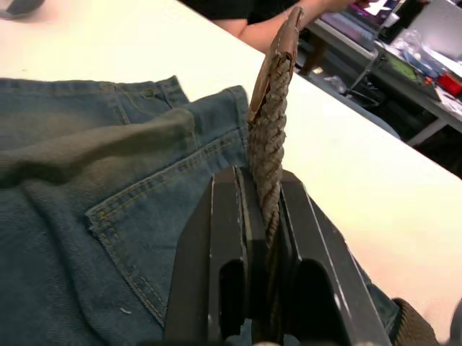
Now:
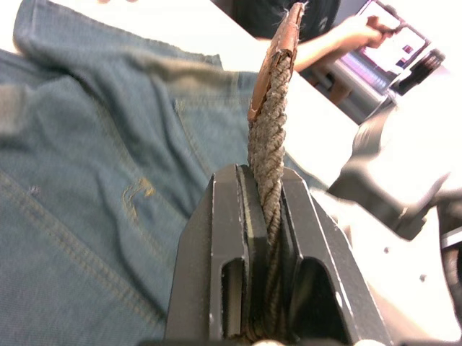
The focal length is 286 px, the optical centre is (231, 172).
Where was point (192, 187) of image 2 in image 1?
out of view
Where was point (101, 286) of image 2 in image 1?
out of view
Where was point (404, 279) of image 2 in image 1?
out of view
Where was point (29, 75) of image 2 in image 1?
out of view
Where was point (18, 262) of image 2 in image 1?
out of view
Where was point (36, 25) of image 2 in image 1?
out of view
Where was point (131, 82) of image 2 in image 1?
out of view
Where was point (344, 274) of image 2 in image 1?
on the gripper
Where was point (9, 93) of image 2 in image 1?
out of view
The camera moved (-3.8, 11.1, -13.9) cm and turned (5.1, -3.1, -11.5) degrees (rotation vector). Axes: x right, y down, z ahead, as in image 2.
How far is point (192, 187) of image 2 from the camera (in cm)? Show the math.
Match in image 1: out of view, so can't triangulate
Depth: about 28.0 cm
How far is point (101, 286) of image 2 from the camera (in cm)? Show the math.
Match in image 1: out of view, so can't triangulate
Depth: about 18.9 cm
